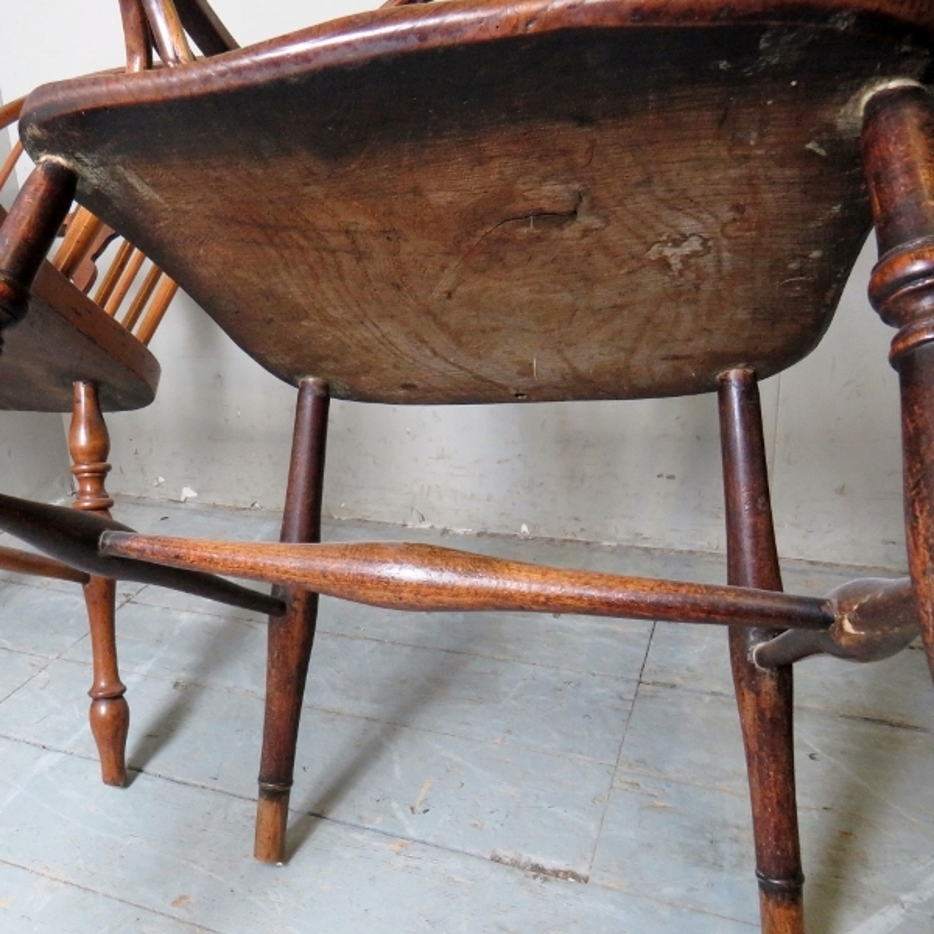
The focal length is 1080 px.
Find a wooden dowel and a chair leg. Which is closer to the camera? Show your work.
Wooden dowel: pixel (467, 582), depth ≈ 57.0 cm
Chair leg: pixel (291, 621), depth ≈ 83.1 cm
Comparison: 57.0 < 83.1
Closer: wooden dowel
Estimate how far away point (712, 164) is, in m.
0.52
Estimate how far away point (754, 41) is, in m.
0.45
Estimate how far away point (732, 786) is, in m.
0.90
